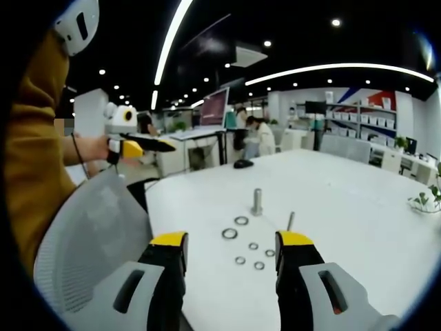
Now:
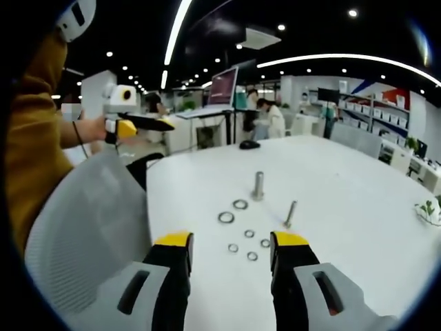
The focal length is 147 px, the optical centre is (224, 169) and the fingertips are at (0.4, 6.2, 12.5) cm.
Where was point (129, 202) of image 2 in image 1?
[131, 224]
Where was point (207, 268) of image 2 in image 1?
[215, 280]
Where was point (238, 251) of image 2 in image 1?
[244, 263]
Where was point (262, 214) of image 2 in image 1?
[263, 227]
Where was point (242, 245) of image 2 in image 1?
[248, 257]
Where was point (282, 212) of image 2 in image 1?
[281, 224]
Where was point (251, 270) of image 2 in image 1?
[257, 279]
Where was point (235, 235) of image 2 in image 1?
[240, 248]
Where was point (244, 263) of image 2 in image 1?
[251, 273]
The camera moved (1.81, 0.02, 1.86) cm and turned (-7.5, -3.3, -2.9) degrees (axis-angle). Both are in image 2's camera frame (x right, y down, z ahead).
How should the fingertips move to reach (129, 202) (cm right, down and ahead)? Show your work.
Same point in image 1: (131, 224)
Lens distortion: noticeable, but triangulation still works here
Corrected for the turn = (131, 224) rotated by (7.5, 3.3, 2.9) degrees = (144, 197)
Shift in x = 144 - 129 = 15 px
Pixels from centre = 144 - 224 = -80 px
Depth = (focal length · move right - pixels from centre · move ahead) / shift = (147 · 1.81 - (-80) · 1.86) / 15 = (266.07 - (-148.8)) / 15 = 414.87 / 15 = 27.7 cm
Right of the camera ≈ -21.7 cm
Down from the camera ≈ 7.6 cm
From the fingertips = (right, down, depth) - fingertips = (-21.7, 7.6, 27.7) - (0.4, 6.2, 12.5) = (-22.1, 1.4, 15.2) cm
If I closed now, would that point be between the fingertips? no
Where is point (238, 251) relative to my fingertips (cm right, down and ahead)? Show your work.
Same point in image 1: (244, 263)
Lens distortion: too large to triangulate
Depth by eye ≈ 20.6 cm
Right of the camera ≈ 2.1 cm
Down from the camera ≈ 13.1 cm
From the fingertips = (right, down, depth) - fingertips = (2.1, 13.1, 20.6) - (0.4, 6.2, 12.5) = (1.7, 6.9, 8.1) cm
If I closed now, would that point be between the fingertips? no
